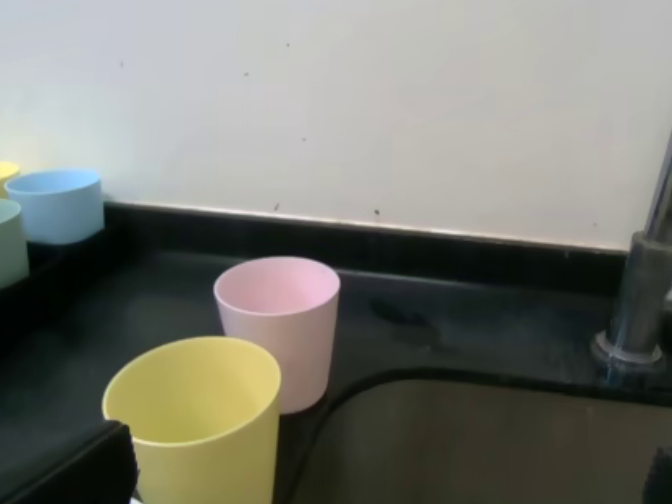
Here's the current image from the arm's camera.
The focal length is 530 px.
Operator: Using pixel coordinates with the origin at the top-left corner, does the faucet have a smaller x value than the yellow cup seen at <193, 393>?
Robot: no
Operator: Does a leftward nudge carry the faucet away from the centre or toward the centre of the image?
Robot: toward the centre
Operator: Picture a shutter sliding up over the image from the bottom. Which gets covered first: the yellow cup seen at <193, 393> or the faucet?
Robot: the yellow cup
Operator: To get the yellow cup seen at <193, 393> out of the picture by the shortest sideways route, do I slide it left or right?
Robot: left
